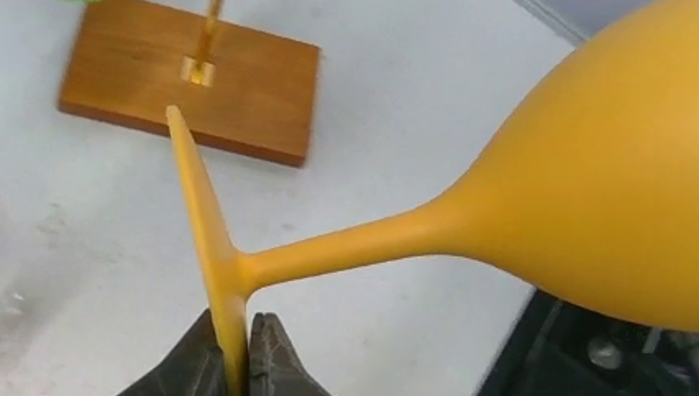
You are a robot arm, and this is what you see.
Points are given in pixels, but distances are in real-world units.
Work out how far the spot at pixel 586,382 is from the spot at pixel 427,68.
12.9in
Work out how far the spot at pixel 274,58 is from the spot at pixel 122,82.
5.5in
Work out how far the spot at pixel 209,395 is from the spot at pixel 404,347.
20.0in
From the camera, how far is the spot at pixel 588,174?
5.6in
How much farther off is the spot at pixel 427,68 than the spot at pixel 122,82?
5.8in
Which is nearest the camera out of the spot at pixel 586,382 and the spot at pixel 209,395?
the spot at pixel 209,395
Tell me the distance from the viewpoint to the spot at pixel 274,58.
25.3in
